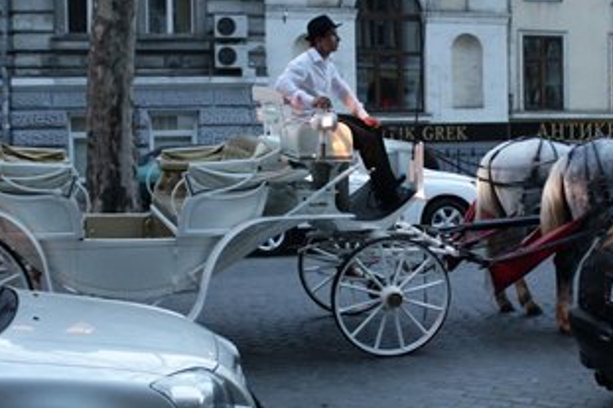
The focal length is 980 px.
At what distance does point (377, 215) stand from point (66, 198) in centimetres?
253

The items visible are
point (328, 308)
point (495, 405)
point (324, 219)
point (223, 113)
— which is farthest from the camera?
point (223, 113)

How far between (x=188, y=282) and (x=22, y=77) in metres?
15.4

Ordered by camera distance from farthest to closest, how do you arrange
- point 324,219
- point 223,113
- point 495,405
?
point 223,113, point 324,219, point 495,405

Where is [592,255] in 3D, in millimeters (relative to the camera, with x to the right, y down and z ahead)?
(1870, 335, 6354)

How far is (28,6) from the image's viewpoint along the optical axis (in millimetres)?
21384

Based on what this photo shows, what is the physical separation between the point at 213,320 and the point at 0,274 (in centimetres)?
235

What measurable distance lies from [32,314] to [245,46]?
17.9 m

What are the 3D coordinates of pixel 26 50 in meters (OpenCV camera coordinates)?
(-6.01, -3.31, 21.37)

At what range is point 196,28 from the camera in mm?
22356

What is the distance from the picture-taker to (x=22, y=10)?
2136cm

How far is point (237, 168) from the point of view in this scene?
24.0ft

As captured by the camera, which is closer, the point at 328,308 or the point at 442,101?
the point at 328,308

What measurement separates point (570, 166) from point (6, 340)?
216 inches

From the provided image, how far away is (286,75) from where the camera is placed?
8.23 meters

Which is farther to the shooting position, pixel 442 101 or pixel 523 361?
pixel 442 101

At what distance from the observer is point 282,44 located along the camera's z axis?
2268cm

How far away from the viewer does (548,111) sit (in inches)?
979

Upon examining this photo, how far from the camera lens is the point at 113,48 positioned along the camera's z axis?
10.2 m

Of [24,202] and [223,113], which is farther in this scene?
[223,113]

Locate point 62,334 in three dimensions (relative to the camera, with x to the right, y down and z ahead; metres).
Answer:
(-1.07, 0.57, 4.38)

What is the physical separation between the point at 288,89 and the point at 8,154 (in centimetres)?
237

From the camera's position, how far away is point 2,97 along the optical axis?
21171mm
